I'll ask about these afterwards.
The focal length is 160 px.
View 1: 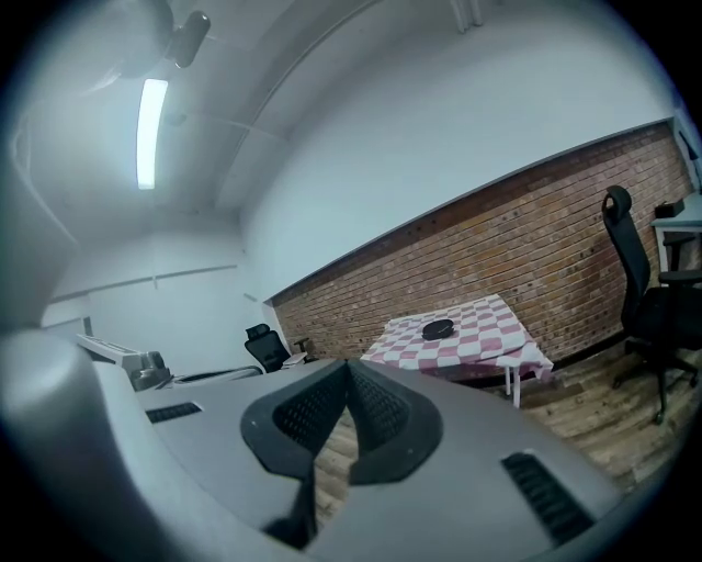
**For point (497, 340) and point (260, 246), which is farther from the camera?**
Point (260, 246)

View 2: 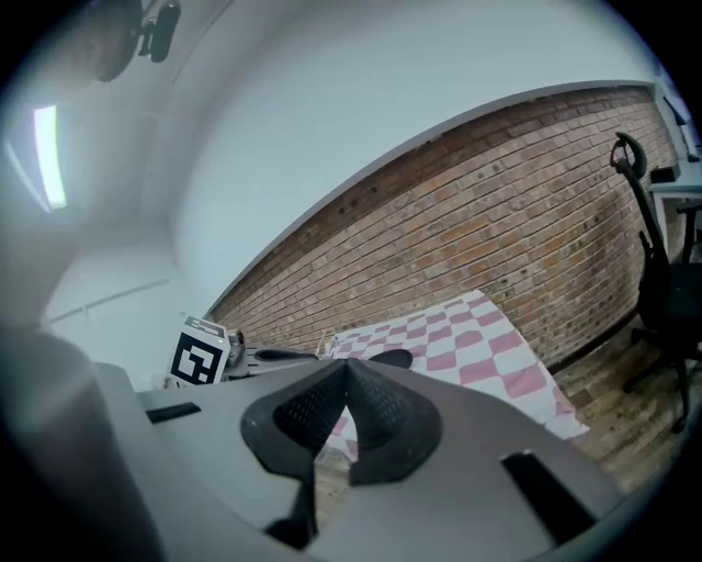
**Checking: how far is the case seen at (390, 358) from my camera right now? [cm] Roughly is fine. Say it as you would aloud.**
Forty-eight centimetres

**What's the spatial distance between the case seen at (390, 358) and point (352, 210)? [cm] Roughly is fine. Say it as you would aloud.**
Sixty-seven centimetres

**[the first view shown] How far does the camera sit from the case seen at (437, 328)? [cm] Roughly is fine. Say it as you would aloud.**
Seventy-seven centimetres

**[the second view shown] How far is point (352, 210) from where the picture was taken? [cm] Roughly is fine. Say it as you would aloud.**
Seventy-nine centimetres

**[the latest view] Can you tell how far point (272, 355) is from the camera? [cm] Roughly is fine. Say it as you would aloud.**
Twenty-three centimetres

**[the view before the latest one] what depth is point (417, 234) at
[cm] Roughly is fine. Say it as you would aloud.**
One hundred sixteen centimetres

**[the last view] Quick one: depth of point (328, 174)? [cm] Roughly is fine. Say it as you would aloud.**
Sixty-five centimetres

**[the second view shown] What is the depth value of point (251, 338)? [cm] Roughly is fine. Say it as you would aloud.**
One hundred fifty centimetres

